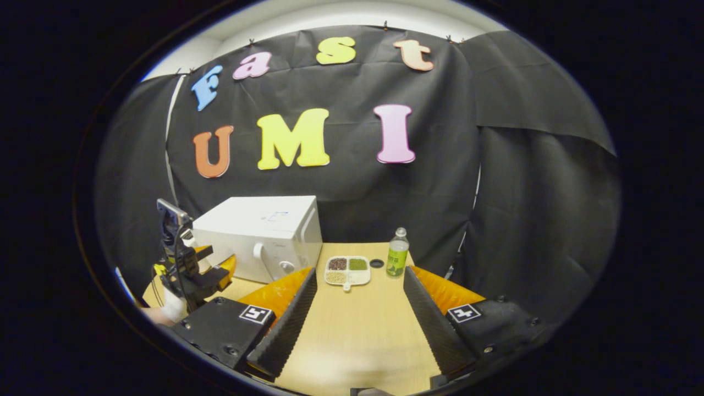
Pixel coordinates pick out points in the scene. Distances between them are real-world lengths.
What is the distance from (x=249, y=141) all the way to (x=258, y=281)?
0.70 metres

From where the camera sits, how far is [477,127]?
0.65m

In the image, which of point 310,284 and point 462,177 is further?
point 462,177

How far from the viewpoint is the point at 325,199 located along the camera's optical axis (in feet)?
2.75

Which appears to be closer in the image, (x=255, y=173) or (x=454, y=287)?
(x=454, y=287)

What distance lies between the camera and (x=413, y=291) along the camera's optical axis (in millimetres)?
112

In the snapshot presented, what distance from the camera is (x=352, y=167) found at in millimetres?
782

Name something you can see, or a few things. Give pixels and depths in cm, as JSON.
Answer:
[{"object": "tabletop", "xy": [357, 330], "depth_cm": 34.9}, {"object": "food tray", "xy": [347, 270], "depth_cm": 59.3}]

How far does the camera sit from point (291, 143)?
2.439 ft

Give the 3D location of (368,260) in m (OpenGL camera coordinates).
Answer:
(0.054, -0.262, -0.661)

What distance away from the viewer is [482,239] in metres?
0.74

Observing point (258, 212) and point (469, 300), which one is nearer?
point (469, 300)

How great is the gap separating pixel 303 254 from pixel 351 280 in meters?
0.20

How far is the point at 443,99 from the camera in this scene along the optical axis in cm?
62.3

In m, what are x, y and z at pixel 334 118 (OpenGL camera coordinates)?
(-0.093, 0.432, -0.710)

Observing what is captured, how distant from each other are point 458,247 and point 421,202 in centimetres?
47.5

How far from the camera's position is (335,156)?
2.524 ft

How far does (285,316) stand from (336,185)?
29.98 inches
